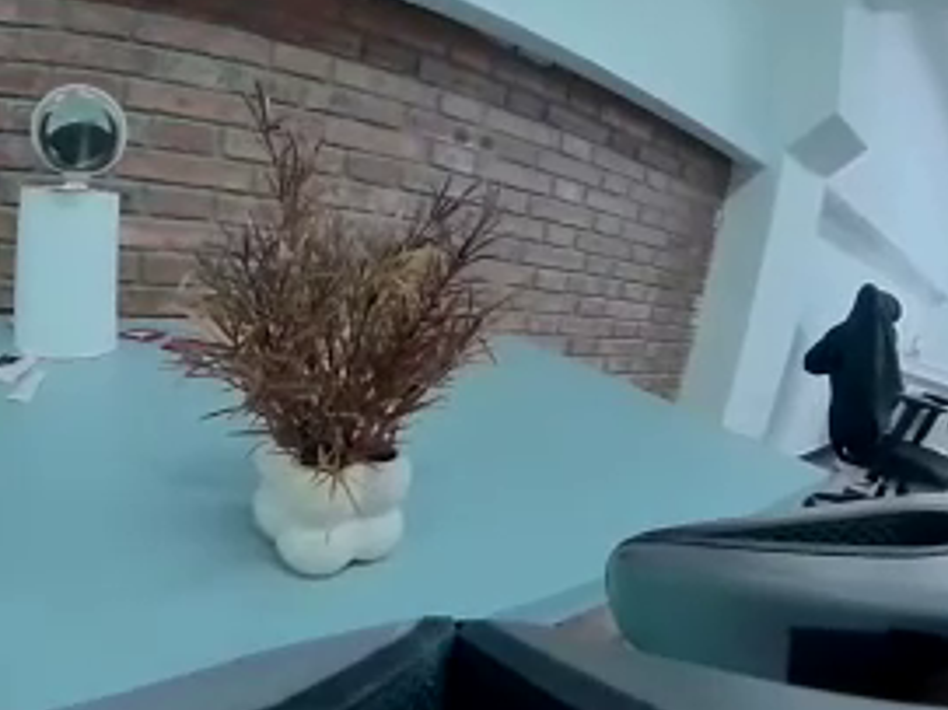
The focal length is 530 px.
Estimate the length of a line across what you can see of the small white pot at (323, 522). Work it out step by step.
Physical size ≈ 9.5 cm
Opposite edges: (253, 508), (399, 519)
Size in the image = sqrt((399 - 253)^2 + (519 - 508)^2) = 146 px
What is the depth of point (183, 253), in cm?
84.3
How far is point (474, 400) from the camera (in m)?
0.72
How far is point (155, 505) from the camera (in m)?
0.35
